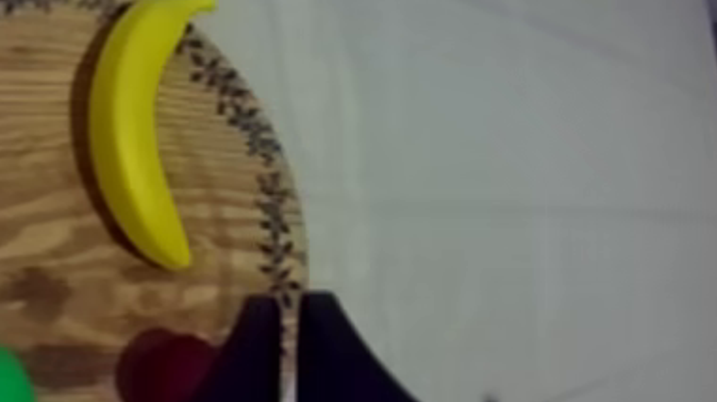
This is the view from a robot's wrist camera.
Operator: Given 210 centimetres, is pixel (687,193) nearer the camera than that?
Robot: Yes.
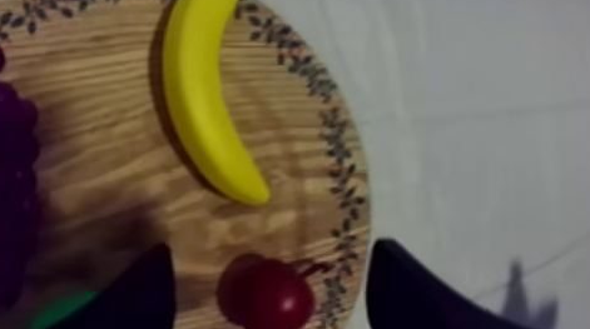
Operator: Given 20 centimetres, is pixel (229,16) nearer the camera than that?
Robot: No.
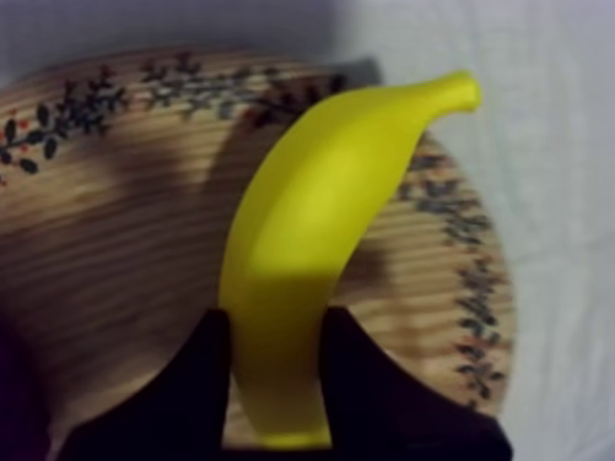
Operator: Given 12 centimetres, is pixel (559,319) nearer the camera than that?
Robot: No.
